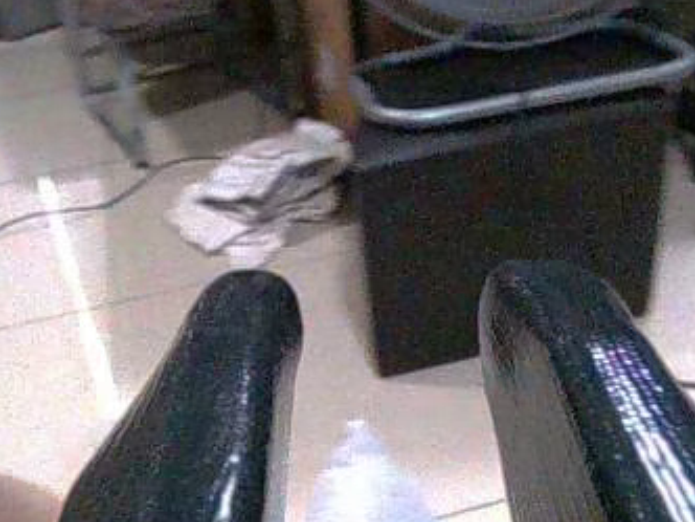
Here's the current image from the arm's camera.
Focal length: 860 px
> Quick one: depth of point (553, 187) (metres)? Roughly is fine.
Estimated at 0.95 metres.
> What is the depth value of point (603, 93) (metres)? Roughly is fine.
It's roughly 0.93 metres from the lens.
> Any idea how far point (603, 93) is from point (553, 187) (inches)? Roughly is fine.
Close to 5 inches.
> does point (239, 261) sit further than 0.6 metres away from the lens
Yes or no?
yes
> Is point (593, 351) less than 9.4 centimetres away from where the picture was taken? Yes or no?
yes
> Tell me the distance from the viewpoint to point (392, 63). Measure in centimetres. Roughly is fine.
I'd estimate 102 centimetres.
